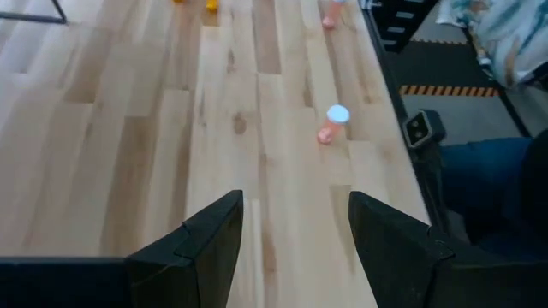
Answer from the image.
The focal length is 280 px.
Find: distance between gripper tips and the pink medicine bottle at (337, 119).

Distance is 10.3 in.

